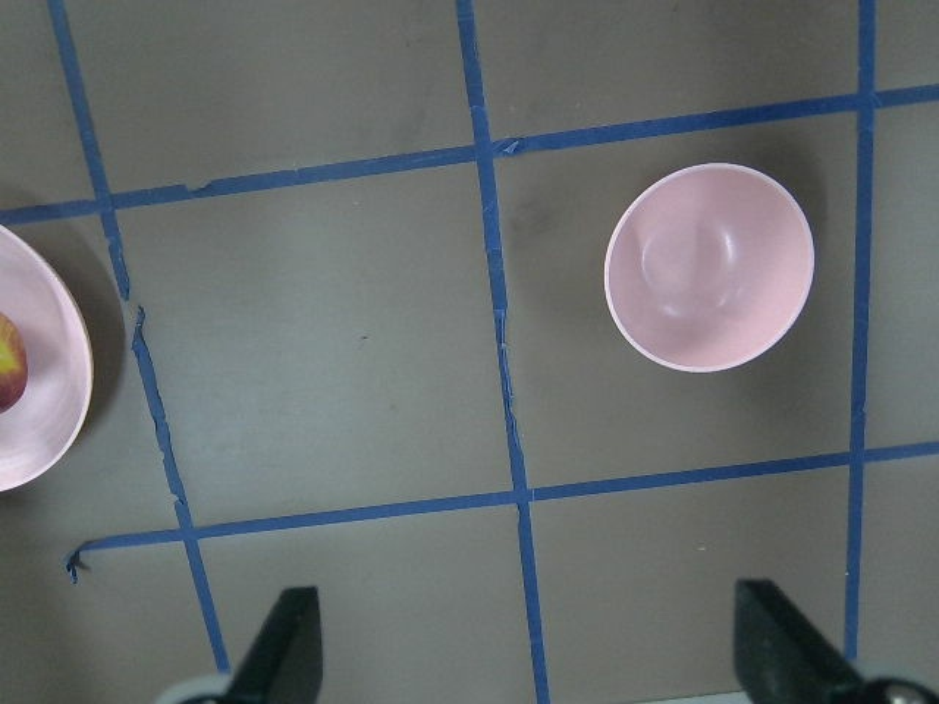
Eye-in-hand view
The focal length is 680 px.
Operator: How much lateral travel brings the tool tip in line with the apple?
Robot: Left 30.8 centimetres.
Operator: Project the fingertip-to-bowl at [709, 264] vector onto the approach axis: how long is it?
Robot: 28.7 centimetres.
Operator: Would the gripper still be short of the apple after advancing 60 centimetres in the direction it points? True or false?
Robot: False.
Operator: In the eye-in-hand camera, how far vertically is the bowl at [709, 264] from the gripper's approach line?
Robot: Up 8.6 centimetres.
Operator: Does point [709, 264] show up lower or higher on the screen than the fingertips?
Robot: Higher.
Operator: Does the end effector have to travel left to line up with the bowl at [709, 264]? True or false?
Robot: False.
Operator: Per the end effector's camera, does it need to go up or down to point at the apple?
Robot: Up.
